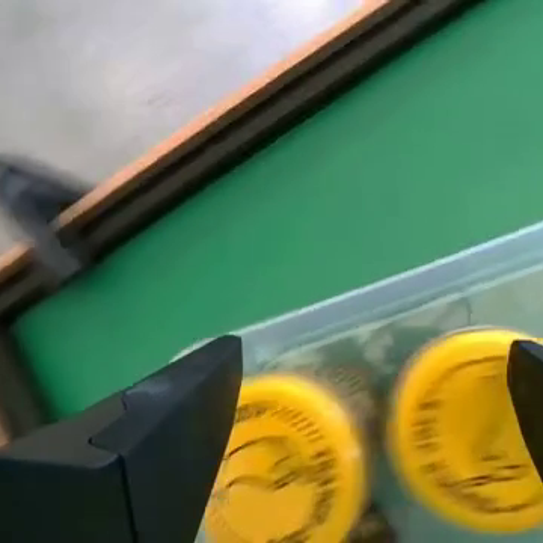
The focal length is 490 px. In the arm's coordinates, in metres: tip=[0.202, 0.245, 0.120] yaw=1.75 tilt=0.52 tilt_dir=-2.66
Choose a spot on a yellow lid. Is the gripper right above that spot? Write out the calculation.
Yellow lid: pixel (457, 447)
Going straight down, the gripper lands at: (396, 354)
Offset right in the picture: about 0.019 m
Offset up in the picture: about -0.021 m
Picture right, in the arm's axes = (cos(yaw), sin(yaw)) = (cos(1.75), sin(1.75)) = (-0.178, 0.984)
Picture up, in the arm's axes = (-sin(yaw), cos(yaw)) = (-0.984, -0.178)
Move = offset right * picture right + offset up * picture up = 0.019 * (-0.178, 0.984) + (-0.021) * (-0.984, -0.178) = (0.017, 0.022) m
Target = tip + move = (0.202, 0.245) + (0.017, 0.022) = (0.219, 0.267) m
Length of the move = sqrt(0.017^2 + 0.022^2) = 0.028 m
Lined up (within 0.02 m)? 0.028 >= 0.02, so no
